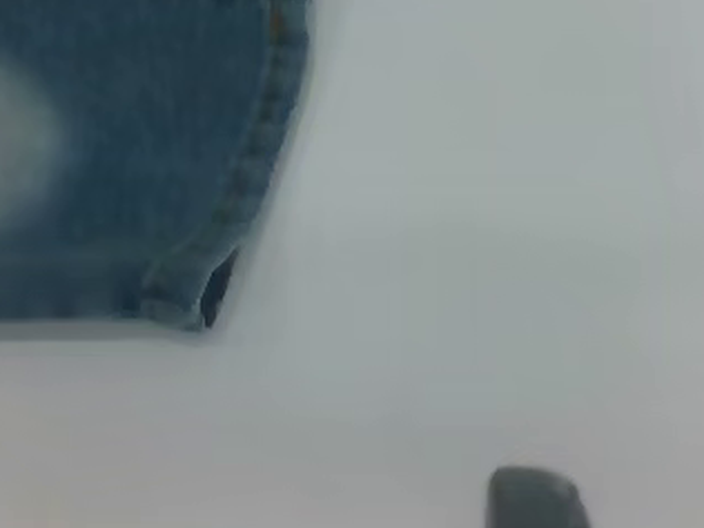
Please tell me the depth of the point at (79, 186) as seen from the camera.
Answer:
48.5 cm
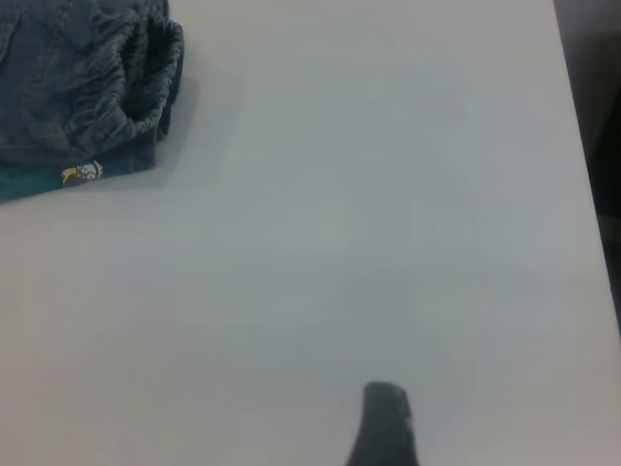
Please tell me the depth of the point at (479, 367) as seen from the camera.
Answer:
42.4 cm
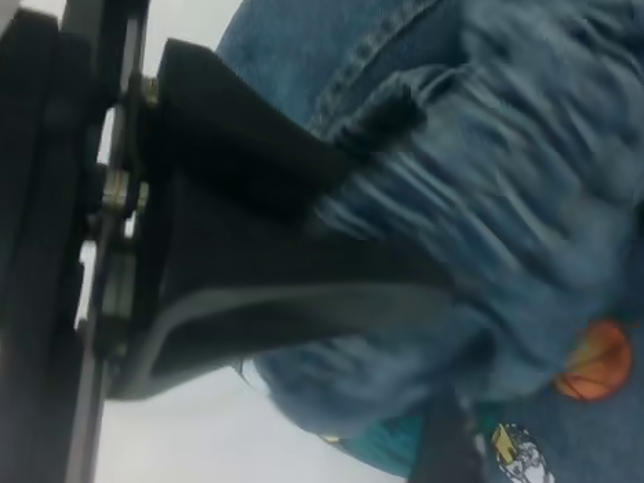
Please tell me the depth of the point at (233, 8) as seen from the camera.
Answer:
42.1 cm
